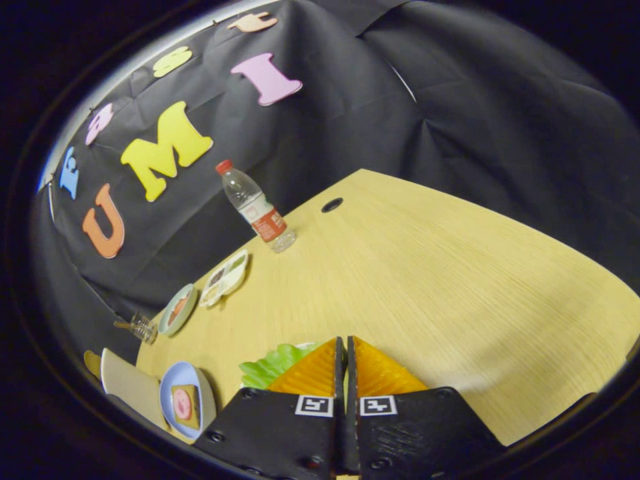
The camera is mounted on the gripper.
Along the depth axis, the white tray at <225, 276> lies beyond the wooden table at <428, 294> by 12.0 inches.
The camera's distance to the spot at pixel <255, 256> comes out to 19.6 inches.
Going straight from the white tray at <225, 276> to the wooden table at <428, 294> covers 17.7 inches.
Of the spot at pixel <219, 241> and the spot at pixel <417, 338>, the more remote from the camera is the spot at pixel <219, 241>.
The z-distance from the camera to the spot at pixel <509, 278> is 5.0 inches.
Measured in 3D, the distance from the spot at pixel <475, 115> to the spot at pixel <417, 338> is 26.6 inches.
